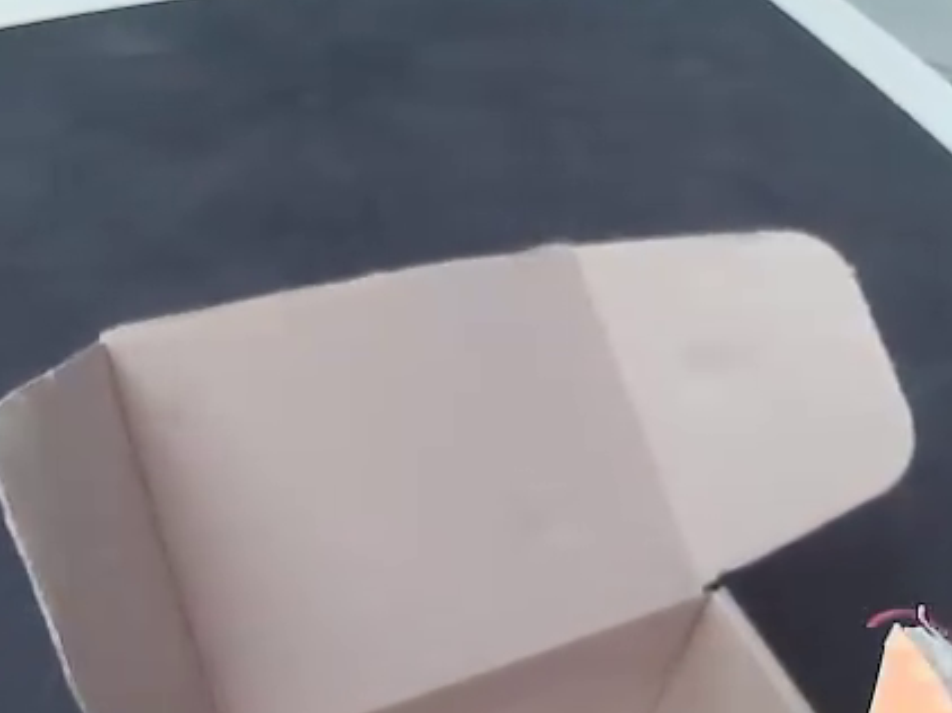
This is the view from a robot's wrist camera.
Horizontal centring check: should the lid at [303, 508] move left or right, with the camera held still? right
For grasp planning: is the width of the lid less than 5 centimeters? No.
